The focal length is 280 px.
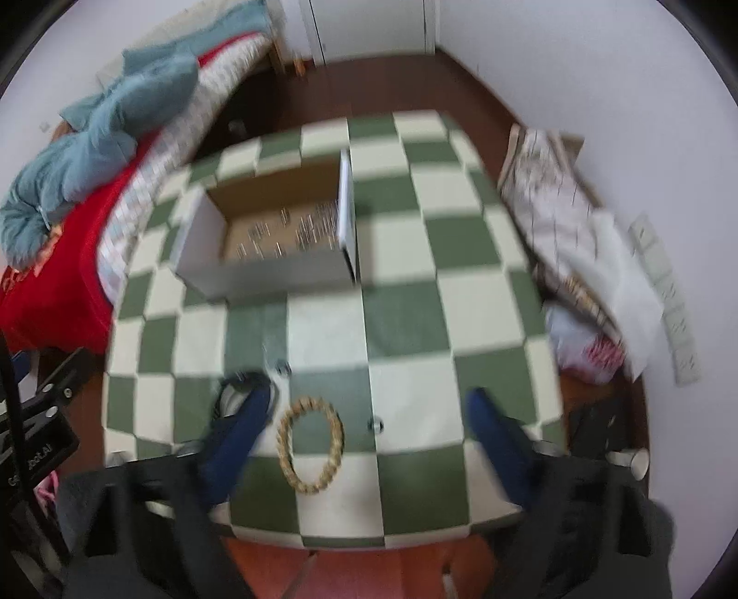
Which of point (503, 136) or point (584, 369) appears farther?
point (503, 136)

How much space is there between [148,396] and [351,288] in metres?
0.285

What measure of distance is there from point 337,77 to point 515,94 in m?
1.131

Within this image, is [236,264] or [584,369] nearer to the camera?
[236,264]

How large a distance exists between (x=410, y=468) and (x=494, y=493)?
8.3 centimetres

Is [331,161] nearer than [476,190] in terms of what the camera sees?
Yes

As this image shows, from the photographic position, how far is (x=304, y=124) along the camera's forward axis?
115.2cm

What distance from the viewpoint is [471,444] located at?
218 millimetres

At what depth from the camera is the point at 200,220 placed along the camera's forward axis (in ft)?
0.907

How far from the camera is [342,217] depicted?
0.228 meters

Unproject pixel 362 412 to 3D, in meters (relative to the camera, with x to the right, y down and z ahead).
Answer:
(-0.004, 0.087, 0.239)

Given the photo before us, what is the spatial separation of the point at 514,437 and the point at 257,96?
2162 mm

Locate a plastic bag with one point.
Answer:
(591, 350)

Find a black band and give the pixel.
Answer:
[239, 386]

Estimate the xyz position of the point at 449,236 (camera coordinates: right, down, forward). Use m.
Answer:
(0.089, -0.083, 0.294)

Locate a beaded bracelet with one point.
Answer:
(310, 449)

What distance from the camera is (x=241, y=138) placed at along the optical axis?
1182mm

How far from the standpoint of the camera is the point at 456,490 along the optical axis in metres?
0.204

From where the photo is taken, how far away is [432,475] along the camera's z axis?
21.2 centimetres

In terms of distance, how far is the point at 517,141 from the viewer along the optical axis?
563mm
